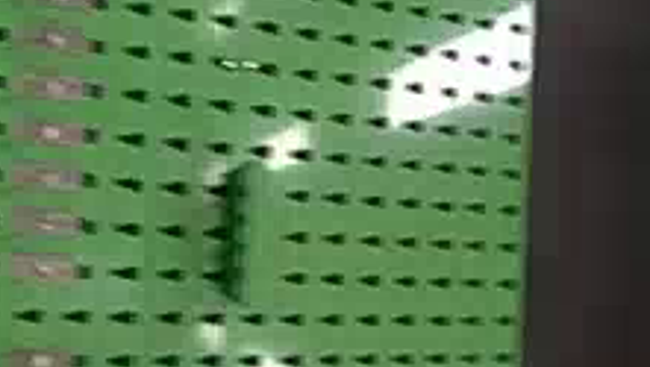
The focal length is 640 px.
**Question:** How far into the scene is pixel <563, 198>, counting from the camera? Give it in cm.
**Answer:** Around 98.7 cm.

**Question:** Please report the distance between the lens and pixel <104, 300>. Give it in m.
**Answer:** Around 0.683 m.

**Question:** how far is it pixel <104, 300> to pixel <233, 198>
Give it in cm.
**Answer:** Around 18.5 cm.

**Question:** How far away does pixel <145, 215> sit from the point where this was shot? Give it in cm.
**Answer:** Around 70.7 cm.

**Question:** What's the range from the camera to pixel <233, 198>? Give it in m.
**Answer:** Around 0.731 m.

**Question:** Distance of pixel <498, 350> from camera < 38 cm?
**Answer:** No.

